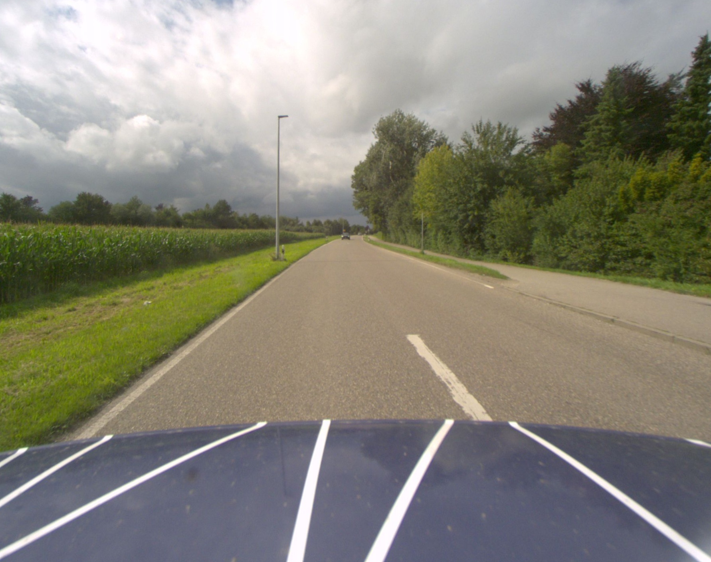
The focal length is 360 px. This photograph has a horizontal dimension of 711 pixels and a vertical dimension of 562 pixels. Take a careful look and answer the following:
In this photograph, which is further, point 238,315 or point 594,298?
point 594,298

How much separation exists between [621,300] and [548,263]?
11020 millimetres

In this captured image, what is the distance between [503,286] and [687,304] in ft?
12.5

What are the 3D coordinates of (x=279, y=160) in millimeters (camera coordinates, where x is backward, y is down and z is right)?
(-19215, -6692, -4265)

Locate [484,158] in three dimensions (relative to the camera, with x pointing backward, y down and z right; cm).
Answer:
(-2453, -834, 866)

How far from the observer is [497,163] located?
24.9 metres

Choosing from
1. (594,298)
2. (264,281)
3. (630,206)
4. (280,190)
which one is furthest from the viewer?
(280,190)

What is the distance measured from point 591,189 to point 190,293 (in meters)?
19.0

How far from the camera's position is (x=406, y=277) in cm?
1302

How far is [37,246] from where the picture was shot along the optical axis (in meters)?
9.52

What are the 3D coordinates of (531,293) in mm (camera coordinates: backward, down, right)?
(-9537, 249, 4331)

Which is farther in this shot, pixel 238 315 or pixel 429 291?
pixel 429 291

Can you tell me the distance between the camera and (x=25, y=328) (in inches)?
273

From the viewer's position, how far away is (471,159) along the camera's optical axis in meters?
24.8

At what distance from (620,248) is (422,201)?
2416 cm

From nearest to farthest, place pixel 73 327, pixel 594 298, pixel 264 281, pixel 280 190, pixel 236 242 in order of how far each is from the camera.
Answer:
pixel 73 327, pixel 594 298, pixel 264 281, pixel 280 190, pixel 236 242

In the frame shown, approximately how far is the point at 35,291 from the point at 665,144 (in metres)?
36.1

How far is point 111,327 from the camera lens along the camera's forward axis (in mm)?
6684

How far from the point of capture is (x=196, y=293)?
1036 centimetres

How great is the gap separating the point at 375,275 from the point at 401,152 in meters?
45.4

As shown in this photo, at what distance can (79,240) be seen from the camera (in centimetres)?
1135

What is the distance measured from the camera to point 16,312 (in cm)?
781
